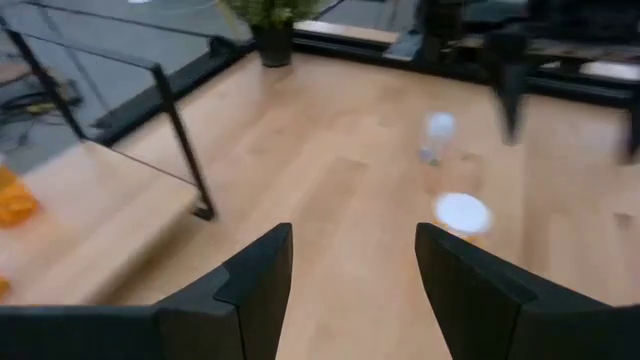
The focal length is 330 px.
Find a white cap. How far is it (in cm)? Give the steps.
Pixel: (463, 213)
Opposite edges: (435, 214), (490, 214)
Apparent span = 490 − 435 = 55 px
Physical span ≈ 4.7 cm
Distance from the camera = focal length × physical span ÷ apparent span = 330 × 4.7 ÷ 55 = 28.2 cm
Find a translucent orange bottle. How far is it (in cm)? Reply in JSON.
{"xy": [18, 203], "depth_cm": 30.5}
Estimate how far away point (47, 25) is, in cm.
309.6
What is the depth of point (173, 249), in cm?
33.8
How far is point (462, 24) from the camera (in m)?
0.24
